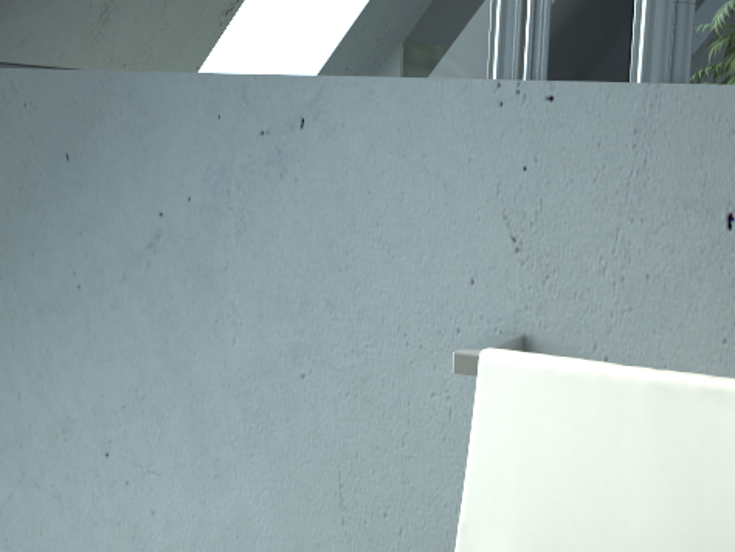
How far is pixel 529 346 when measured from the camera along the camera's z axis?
79.2 inches

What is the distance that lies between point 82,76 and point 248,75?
325 millimetres

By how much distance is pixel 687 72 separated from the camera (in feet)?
6.55

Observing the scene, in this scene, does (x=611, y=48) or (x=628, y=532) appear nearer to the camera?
(x=628, y=532)

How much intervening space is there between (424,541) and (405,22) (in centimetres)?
81

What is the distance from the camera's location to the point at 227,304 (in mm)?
2222

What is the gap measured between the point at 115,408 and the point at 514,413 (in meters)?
0.82

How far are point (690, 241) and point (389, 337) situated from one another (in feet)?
1.54

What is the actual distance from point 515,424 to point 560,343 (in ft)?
0.71

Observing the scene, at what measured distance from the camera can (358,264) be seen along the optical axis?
211 cm

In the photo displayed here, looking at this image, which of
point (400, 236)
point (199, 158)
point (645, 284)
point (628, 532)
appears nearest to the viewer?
point (628, 532)

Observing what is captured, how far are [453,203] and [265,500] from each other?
59 cm

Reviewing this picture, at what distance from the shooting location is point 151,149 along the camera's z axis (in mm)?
2255

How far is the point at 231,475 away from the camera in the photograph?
225cm

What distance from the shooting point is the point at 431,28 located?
215cm

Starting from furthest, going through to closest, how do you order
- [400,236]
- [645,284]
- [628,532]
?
[400,236] → [645,284] → [628,532]

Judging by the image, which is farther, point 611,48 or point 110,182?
point 110,182

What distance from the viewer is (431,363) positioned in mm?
2080

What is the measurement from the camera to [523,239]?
1999 millimetres

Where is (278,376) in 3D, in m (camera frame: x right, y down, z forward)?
(-0.14, 0.16, 2.19)

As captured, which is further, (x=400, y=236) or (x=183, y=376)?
(x=183, y=376)

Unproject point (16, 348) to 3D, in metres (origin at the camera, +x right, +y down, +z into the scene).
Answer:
(-0.63, 0.13, 2.42)

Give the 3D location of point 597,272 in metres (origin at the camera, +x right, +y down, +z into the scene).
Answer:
(0.32, -0.01, 1.96)
